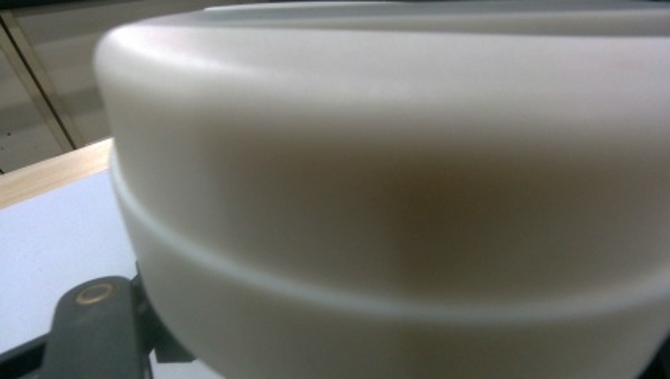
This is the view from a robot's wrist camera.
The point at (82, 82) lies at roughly 113.3 centimetres from the camera.
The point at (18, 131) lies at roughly 105.4 centimetres from the camera.
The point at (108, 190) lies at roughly 21.9 centimetres from the camera.
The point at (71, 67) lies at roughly 109.3 centimetres from the camera.
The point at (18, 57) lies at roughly 99.1 centimetres from the camera.
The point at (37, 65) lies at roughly 103.0 centimetres from the camera.
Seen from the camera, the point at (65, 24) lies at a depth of 104.3 centimetres.
